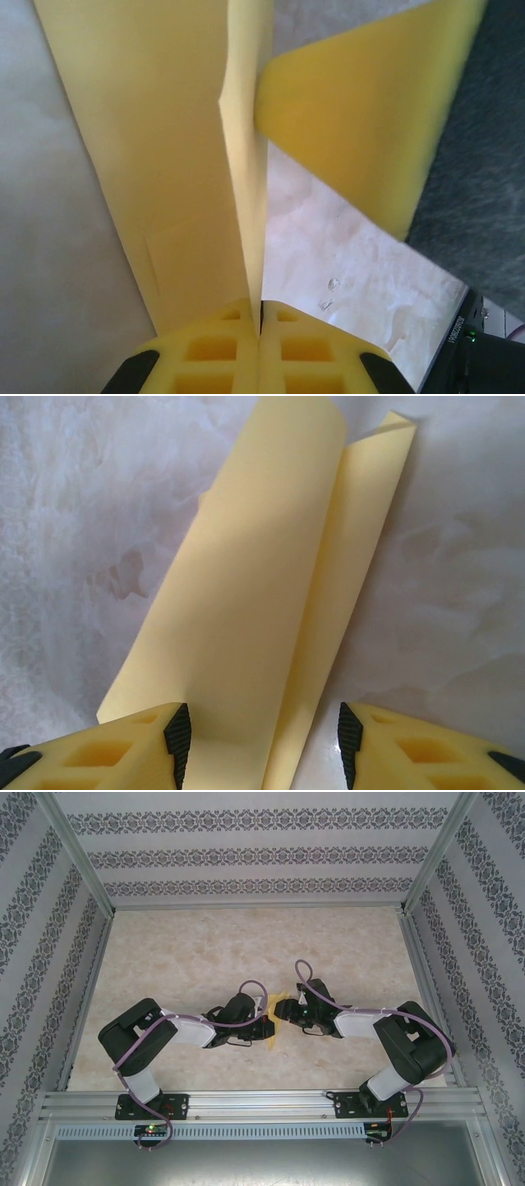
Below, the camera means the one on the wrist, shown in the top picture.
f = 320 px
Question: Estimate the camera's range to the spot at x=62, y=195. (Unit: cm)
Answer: 7.3 cm

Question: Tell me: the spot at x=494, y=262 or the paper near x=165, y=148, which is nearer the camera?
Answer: the spot at x=494, y=262

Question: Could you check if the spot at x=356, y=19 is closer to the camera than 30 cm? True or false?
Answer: true

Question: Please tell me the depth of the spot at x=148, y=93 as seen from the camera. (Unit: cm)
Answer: 7.7 cm

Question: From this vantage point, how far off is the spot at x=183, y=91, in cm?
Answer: 7.9 cm

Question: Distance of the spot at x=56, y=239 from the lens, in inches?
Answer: 2.9 in

